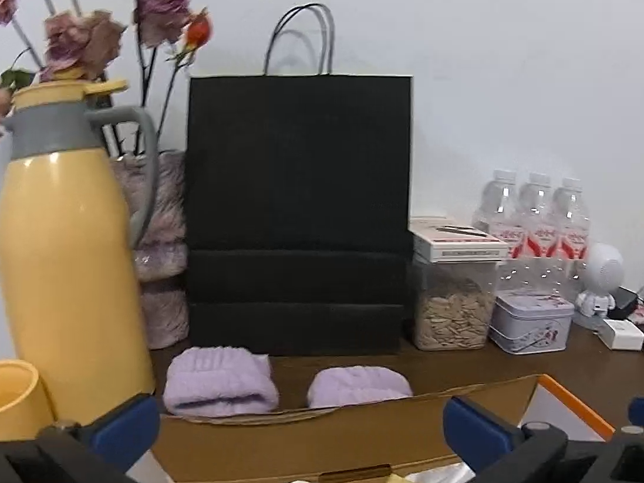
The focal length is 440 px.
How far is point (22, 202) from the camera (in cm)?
30.4
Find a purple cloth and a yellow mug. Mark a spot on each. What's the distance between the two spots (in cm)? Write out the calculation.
Purple cloth: at (208, 381), depth ≈ 37.3 cm
Yellow mug: at (19, 405), depth ≈ 27.3 cm
Gap in the image plane ≈ 13.2 cm
Depth gap = 37.3 − 27.3 = 10.0 cm
Straight-line distance = √(gap in the image plane² + depth gap²) = √(13.2² + 10.0²) = 16.6 cm
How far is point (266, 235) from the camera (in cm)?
48.8
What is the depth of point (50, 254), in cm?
31.5
